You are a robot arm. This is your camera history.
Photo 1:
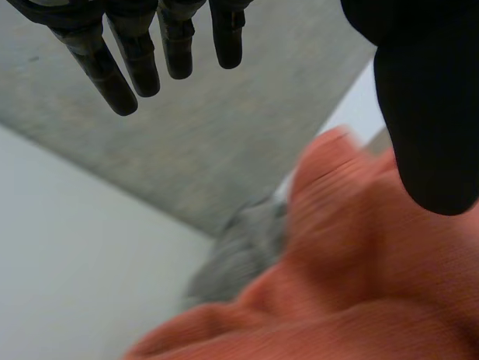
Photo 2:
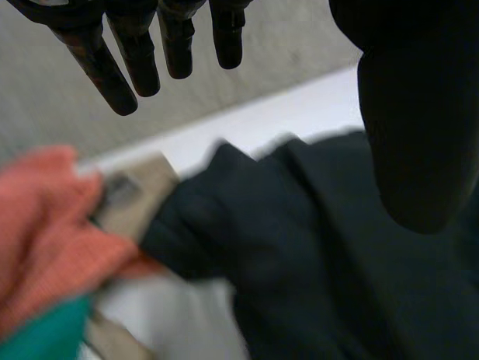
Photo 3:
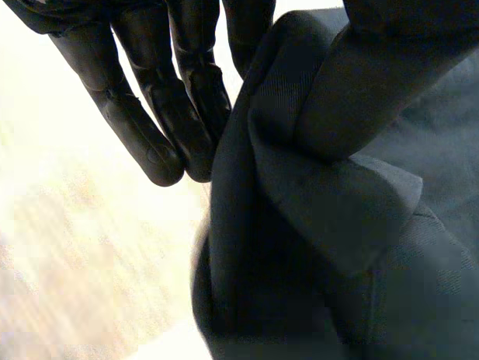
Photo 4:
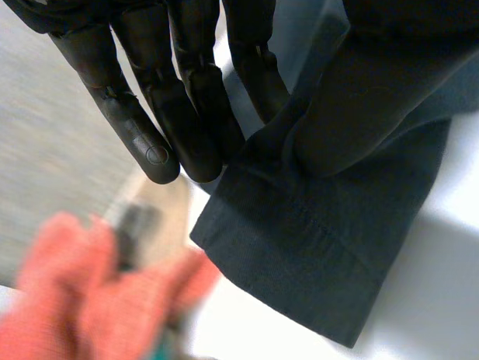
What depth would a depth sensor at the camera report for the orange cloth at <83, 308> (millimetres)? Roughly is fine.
Approx. 277 mm.

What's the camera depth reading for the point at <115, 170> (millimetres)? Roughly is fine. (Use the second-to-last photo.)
Approx. 695 mm.

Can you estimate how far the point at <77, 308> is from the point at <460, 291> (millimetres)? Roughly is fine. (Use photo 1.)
Approx. 392 mm.

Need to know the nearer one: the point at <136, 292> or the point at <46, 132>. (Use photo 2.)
The point at <136, 292>.

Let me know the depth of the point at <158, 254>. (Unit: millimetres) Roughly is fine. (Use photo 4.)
Approx. 345 mm.

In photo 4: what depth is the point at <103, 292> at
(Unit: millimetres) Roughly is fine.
Approx. 286 mm.

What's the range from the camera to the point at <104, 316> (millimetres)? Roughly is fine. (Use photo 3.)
Approx. 689 mm.

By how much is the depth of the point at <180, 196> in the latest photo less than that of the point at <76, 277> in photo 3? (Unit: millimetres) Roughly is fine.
279 mm.

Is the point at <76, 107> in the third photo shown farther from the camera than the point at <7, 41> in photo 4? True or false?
True.

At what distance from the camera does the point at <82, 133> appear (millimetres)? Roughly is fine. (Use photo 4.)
Approx. 606 mm.

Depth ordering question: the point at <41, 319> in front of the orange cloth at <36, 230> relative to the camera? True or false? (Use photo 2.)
True.

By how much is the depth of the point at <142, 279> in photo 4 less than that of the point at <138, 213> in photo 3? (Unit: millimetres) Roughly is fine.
443 mm.

